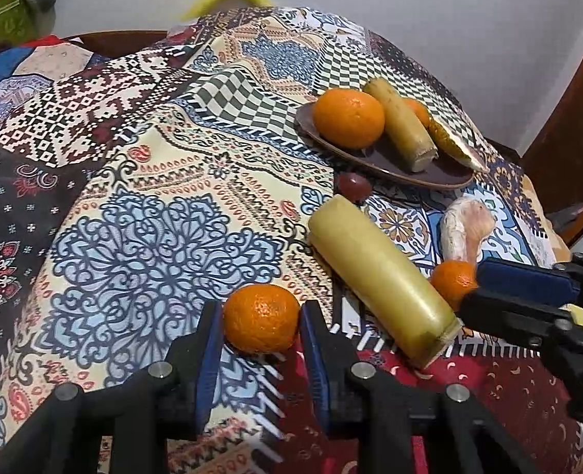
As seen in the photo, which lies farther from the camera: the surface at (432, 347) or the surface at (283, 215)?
the surface at (283, 215)
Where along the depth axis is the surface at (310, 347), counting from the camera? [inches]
3.7 inches
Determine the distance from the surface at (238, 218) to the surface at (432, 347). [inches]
5.2 inches
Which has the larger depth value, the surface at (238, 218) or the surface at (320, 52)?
the surface at (320, 52)
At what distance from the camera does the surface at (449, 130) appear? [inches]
11.6 inches
